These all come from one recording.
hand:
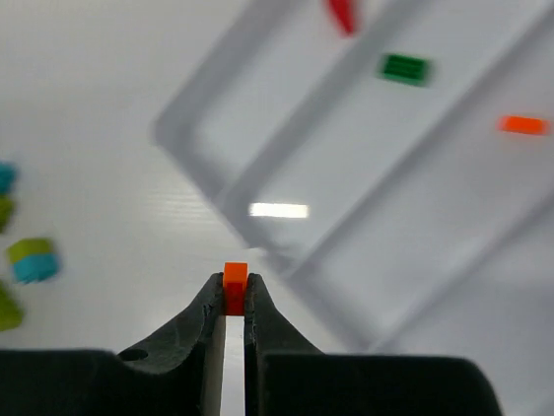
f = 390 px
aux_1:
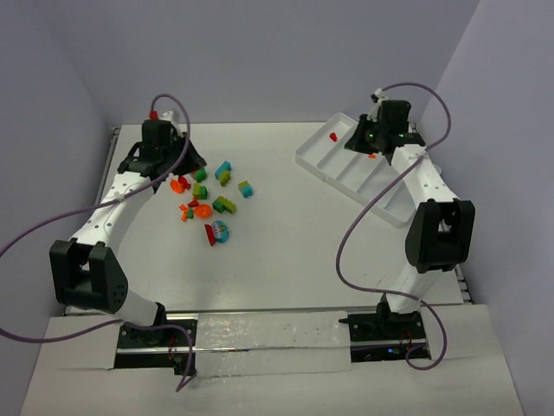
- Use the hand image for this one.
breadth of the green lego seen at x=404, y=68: 1.9 centimeters.
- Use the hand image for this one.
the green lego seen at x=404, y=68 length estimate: 3.8 centimeters.
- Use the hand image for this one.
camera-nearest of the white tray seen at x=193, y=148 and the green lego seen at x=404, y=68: The green lego.
